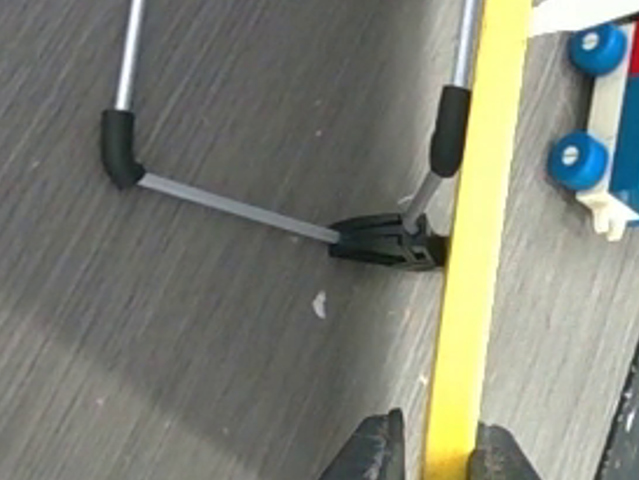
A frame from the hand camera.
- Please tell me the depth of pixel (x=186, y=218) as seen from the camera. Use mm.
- Estimated at 366 mm.
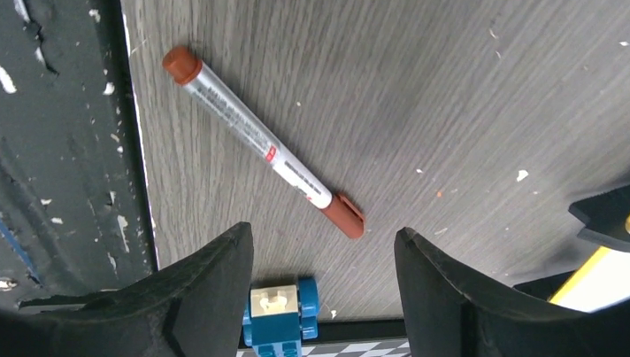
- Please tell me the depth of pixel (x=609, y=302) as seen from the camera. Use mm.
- Estimated at 266 mm.
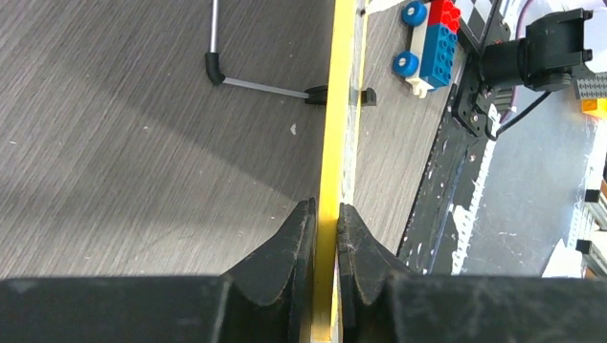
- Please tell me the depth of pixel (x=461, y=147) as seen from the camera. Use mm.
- Estimated at 551 mm.
